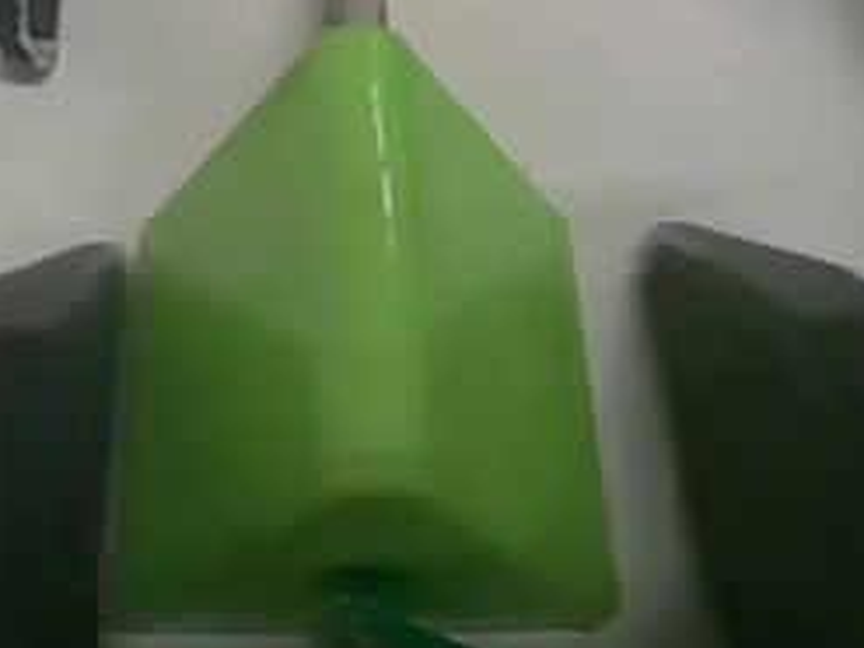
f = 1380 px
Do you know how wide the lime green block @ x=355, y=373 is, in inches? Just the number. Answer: 1.2
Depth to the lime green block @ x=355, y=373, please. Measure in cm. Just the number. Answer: 7.5
